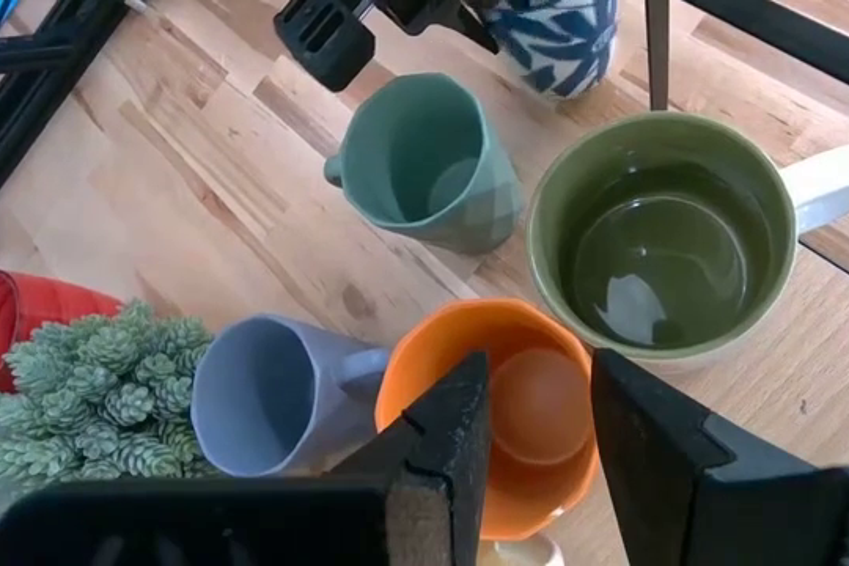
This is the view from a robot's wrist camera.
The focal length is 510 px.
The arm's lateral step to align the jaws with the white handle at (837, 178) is 4 inches right.
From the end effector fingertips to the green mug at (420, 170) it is 10 inches.
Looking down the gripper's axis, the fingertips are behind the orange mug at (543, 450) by 5 inches.
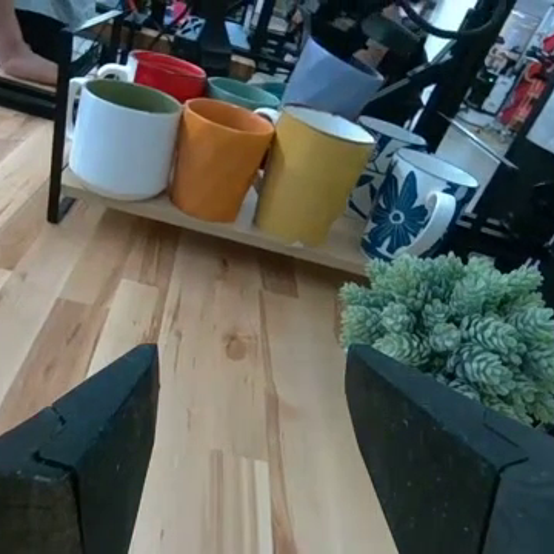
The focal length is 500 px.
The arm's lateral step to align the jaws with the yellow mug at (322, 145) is 3 inches right.
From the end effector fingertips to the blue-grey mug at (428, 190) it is 16 inches.
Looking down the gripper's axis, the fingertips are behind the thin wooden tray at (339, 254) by 16 inches.
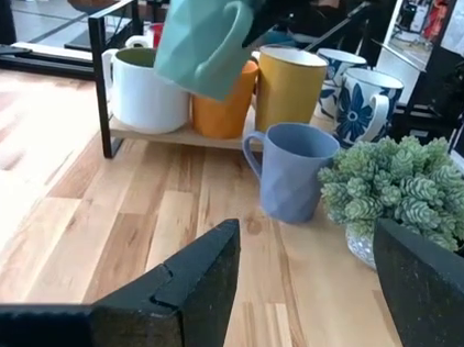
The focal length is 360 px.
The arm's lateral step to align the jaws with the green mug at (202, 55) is 3 inches left.
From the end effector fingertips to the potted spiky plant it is 10 inches.
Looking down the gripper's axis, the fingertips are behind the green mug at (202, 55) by 9 inches.
